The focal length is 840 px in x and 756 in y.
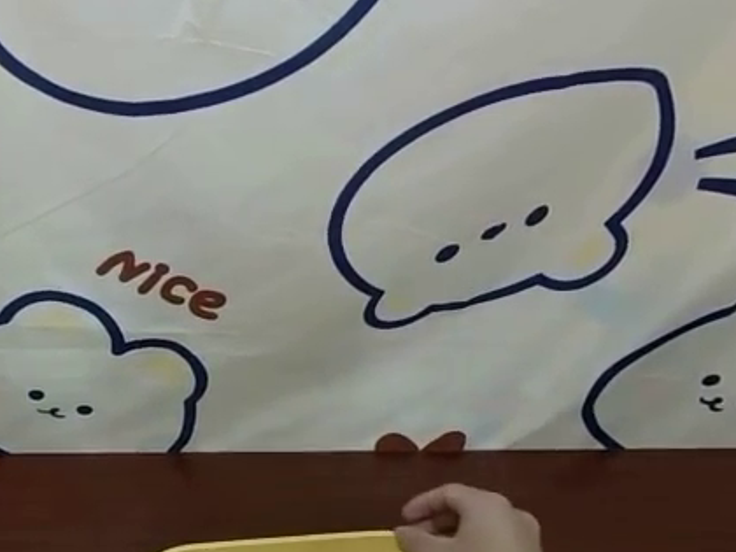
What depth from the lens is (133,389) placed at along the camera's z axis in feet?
2.351

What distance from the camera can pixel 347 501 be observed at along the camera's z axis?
775mm

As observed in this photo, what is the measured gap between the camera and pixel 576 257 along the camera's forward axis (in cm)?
74.5

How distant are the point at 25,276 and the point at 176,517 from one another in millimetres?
293

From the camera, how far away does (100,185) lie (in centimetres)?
59.4

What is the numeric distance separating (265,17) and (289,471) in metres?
0.460

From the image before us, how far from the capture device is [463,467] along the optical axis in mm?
832

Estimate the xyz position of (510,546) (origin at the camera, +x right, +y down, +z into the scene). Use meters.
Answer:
(0.081, 0.171, 0.482)

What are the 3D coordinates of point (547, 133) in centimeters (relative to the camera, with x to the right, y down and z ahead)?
(12.8, -11.4, 67.3)

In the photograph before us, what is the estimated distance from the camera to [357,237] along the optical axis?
661 mm

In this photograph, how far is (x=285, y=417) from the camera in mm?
782

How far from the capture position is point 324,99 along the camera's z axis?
0.588m

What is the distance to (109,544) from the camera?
711mm

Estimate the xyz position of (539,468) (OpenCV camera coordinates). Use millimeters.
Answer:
(166, 209, 841)
